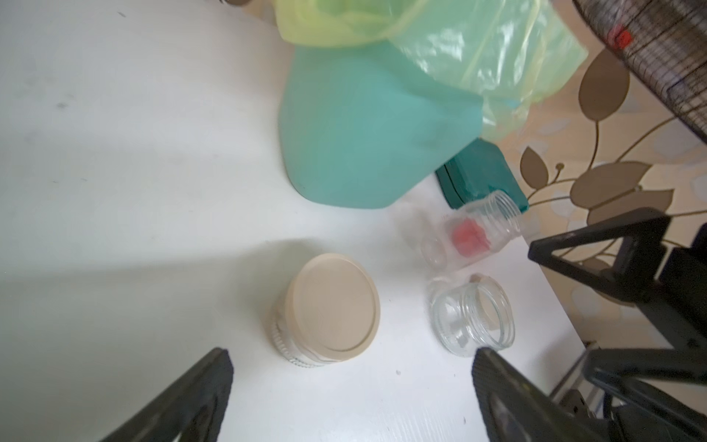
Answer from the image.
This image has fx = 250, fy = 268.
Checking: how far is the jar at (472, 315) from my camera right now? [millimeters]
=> I'd estimate 305 mm.
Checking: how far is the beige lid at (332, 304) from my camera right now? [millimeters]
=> I'd estimate 196 mm.
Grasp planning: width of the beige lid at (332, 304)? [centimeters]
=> Best guess: 7.8 cm.
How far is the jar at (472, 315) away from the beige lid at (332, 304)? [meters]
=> 0.202 m
